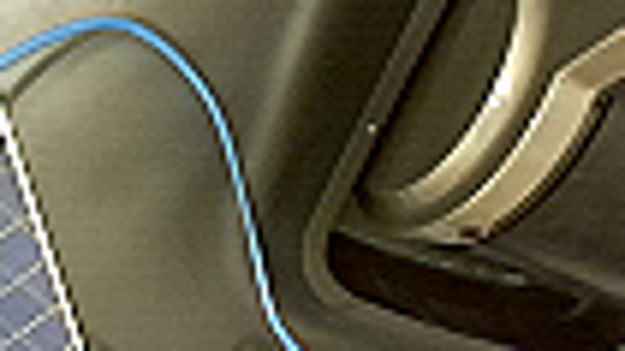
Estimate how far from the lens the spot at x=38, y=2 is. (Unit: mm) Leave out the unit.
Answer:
200
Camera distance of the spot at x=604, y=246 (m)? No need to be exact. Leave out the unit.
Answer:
0.20
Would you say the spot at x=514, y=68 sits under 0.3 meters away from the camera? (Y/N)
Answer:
Y
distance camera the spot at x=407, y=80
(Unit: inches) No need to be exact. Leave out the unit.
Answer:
9
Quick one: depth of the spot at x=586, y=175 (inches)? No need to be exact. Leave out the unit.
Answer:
7
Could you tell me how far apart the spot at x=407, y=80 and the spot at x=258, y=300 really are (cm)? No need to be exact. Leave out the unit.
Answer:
13
